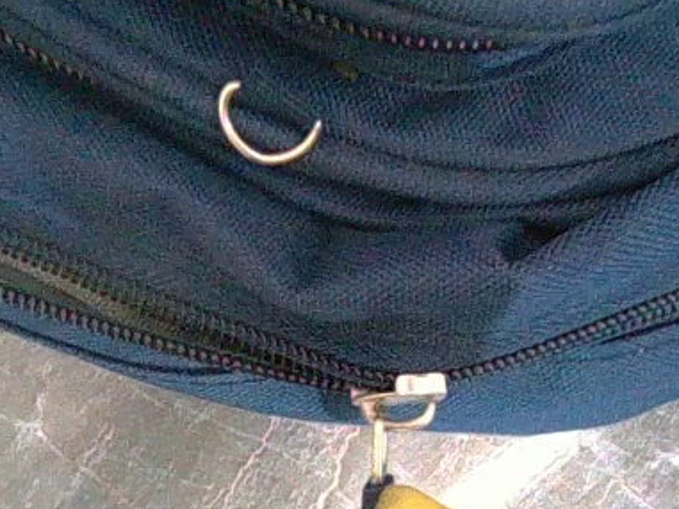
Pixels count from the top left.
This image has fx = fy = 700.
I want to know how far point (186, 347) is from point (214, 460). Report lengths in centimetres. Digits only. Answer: 4.8
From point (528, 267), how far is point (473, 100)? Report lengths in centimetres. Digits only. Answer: 2.5
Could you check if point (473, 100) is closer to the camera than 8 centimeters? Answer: no
